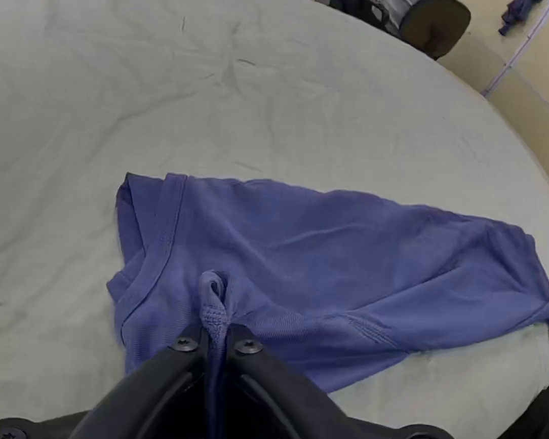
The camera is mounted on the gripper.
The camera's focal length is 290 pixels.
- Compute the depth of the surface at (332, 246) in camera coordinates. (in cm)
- 19.4 centimetres.
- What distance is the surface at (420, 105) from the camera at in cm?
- 49.1 centimetres.
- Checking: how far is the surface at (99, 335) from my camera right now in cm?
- 12.5 centimetres.
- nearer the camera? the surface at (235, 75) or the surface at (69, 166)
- The surface at (69, 166).
